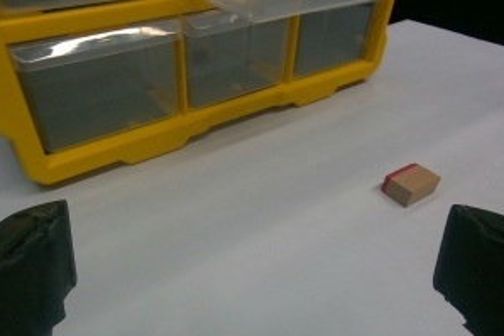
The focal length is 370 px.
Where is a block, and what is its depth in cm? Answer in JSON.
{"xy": [410, 183], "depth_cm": 27.2}
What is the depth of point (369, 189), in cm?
29.0
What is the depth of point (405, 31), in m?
0.582
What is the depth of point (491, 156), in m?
0.324
